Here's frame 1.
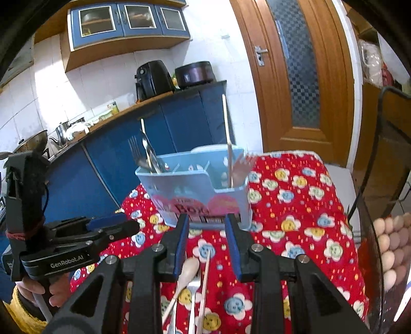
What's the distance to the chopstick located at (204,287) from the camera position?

198 millimeters

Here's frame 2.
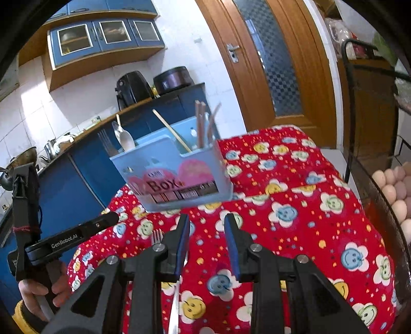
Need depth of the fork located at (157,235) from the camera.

233 millimeters

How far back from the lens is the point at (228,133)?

1554 millimeters

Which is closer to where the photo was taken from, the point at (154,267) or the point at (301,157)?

the point at (154,267)

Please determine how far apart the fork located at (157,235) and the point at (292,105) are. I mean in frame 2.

1368 millimeters

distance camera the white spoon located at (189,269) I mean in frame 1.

222 millimeters

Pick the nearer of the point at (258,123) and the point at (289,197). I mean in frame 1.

the point at (289,197)

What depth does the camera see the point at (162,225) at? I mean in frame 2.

249 millimeters

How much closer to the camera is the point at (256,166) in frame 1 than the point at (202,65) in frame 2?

759 millimeters

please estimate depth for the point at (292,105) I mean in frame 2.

1080 millimeters

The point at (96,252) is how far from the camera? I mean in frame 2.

248 millimeters

